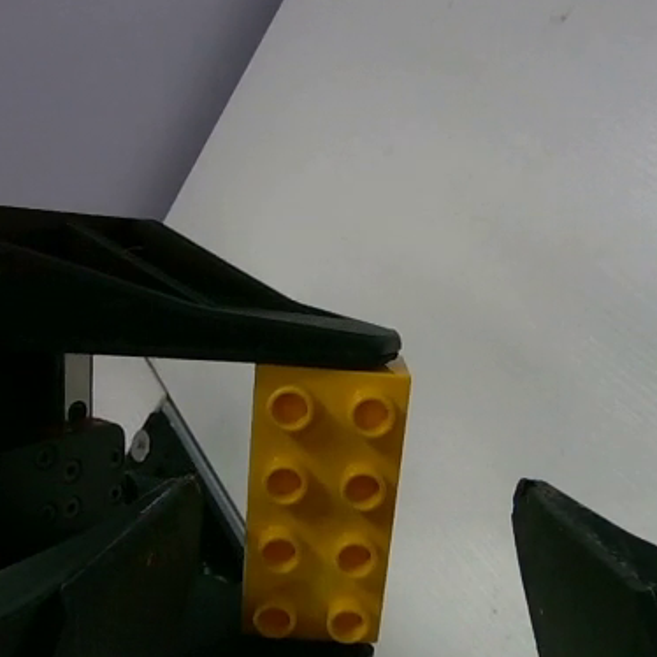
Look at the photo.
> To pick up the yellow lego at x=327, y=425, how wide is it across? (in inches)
Close to 1.2 in.
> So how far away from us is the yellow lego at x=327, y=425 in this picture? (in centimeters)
Its depth is about 14.1 cm.
